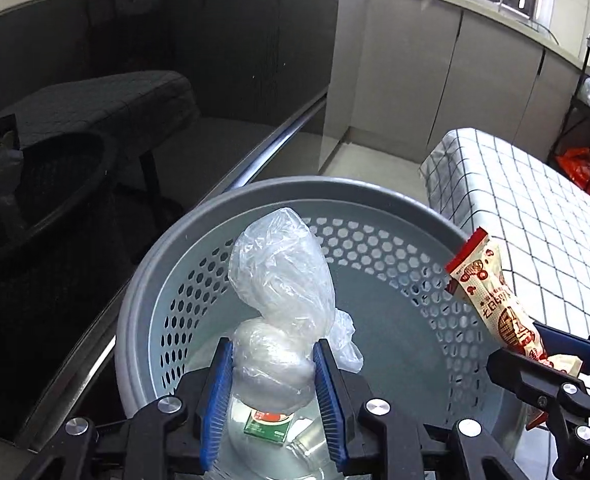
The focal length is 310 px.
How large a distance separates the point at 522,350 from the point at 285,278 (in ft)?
0.387

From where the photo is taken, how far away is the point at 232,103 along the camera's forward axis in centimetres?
34.4

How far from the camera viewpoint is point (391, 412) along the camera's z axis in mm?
72

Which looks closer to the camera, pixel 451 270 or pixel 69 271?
pixel 451 270

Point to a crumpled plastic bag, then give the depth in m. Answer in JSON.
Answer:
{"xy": [281, 295], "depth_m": 0.111}

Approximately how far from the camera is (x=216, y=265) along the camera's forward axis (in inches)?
9.80

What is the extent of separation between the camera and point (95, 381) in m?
0.214

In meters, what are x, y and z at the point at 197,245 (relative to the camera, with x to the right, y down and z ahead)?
(-0.071, 0.003, 0.220)

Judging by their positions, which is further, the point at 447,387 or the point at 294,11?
the point at 294,11

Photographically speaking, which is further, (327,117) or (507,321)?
(327,117)

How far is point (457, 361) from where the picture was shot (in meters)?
0.219

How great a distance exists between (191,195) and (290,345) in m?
0.266

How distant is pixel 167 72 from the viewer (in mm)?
222

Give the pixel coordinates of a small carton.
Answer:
(268, 424)

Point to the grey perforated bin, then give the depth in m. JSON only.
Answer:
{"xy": [380, 254], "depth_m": 0.285}

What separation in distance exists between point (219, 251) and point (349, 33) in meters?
0.870

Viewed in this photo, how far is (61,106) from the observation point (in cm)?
14.0

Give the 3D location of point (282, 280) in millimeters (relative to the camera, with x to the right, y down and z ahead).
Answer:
(-5, 15, 113)

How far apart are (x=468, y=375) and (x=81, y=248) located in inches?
12.47

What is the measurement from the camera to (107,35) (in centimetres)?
14.7
